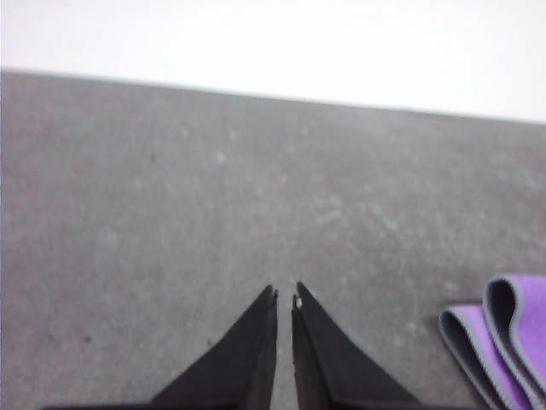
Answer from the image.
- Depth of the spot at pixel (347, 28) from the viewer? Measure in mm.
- 679 mm from the camera.
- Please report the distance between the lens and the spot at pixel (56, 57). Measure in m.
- Its depth is about 0.643 m.
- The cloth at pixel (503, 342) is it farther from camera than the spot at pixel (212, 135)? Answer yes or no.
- no
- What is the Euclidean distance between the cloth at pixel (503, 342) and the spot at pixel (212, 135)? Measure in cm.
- About 41.7 cm.
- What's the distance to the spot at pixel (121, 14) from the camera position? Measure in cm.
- About 62.3 cm.
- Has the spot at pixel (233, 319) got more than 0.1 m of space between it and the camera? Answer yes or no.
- yes
